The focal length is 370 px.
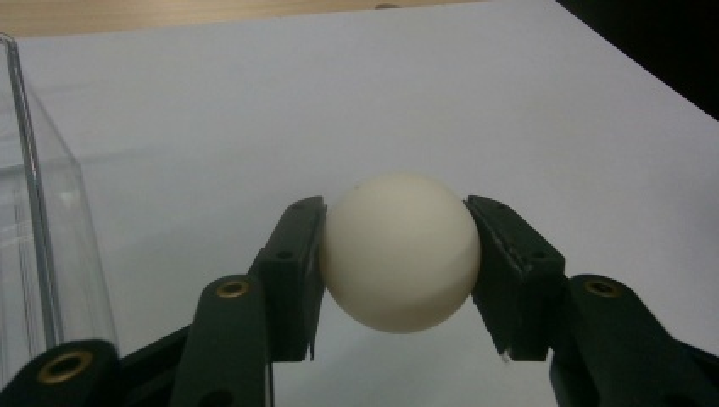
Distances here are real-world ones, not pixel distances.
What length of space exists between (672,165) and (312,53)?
0.34 metres

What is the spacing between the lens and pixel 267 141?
0.798 ft

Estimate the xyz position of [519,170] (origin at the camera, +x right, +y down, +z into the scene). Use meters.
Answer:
(0.123, -0.026, 0.283)

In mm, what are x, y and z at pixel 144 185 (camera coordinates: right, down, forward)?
(-120, -10, 205)

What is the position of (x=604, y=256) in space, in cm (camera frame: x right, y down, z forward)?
(16.9, 3.7, 25.2)

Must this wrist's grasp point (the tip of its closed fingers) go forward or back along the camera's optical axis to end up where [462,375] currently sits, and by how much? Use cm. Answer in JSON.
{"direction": "forward", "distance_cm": 7.1}

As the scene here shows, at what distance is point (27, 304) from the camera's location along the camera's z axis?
0.16m

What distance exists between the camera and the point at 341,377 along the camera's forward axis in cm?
17.1

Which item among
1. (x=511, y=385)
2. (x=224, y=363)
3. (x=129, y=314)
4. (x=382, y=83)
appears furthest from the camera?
(x=382, y=83)

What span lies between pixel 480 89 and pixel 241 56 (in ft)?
0.69

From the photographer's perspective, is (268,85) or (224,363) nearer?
(224,363)

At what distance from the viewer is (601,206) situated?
281 millimetres

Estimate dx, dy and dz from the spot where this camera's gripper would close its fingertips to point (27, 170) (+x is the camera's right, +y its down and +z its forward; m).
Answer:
(-0.115, -0.018, 0.003)

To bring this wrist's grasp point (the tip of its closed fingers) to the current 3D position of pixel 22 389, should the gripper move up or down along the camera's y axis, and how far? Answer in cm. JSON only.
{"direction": "down", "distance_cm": 1.7}

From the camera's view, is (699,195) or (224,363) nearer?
(224,363)

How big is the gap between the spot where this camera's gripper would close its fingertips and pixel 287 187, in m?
0.13

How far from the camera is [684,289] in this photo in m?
0.25

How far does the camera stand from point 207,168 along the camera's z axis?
22.0cm

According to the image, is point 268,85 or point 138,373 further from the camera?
point 268,85

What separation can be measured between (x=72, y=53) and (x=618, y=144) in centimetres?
44.4

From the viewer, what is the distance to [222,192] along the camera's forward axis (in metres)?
0.21

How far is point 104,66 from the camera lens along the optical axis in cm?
24.8

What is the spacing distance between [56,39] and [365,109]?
8.66 inches

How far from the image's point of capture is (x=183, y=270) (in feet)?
0.60

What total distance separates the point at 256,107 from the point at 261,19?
113 mm

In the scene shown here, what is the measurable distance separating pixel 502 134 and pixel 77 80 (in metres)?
0.31

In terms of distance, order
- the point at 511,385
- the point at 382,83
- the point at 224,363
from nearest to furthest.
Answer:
the point at 224,363
the point at 511,385
the point at 382,83
